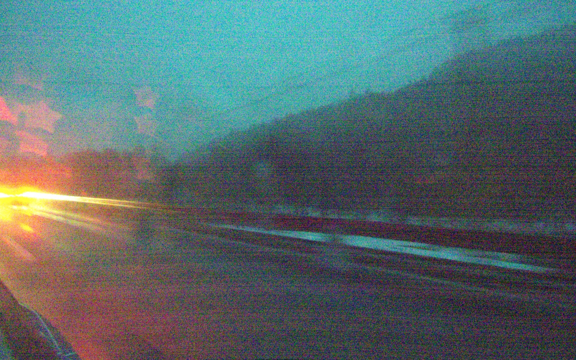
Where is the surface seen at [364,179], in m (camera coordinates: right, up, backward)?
(20.68, -0.11, -76.19)

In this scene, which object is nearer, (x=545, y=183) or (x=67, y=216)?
(x=67, y=216)

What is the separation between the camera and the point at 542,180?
60993mm

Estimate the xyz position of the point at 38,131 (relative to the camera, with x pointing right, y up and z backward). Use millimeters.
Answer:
(-2819, 529, -3442)

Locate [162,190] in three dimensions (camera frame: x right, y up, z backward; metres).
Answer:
(-31.68, -2.99, -78.20)

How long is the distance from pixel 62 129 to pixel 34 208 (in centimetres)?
1945

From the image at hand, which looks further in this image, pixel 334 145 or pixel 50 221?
pixel 334 145

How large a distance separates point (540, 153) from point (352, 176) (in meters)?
40.1

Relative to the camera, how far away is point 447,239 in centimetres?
7698

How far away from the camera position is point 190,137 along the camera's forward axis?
2.99 metres

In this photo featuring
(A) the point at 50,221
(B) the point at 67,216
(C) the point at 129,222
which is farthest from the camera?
(B) the point at 67,216

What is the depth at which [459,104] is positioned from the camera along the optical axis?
948 centimetres

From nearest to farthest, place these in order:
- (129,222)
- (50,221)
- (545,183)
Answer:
(129,222)
(50,221)
(545,183)

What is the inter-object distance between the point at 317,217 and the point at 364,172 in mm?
73151

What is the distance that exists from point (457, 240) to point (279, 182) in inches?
1333

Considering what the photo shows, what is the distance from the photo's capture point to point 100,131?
349cm

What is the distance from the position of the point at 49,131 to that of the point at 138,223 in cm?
930

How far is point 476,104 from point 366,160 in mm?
68775

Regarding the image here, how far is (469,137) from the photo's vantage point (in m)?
9.60

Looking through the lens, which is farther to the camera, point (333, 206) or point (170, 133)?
point (333, 206)

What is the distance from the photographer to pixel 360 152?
3044 inches

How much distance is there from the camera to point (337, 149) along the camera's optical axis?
3012 inches

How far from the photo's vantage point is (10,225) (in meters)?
11.2
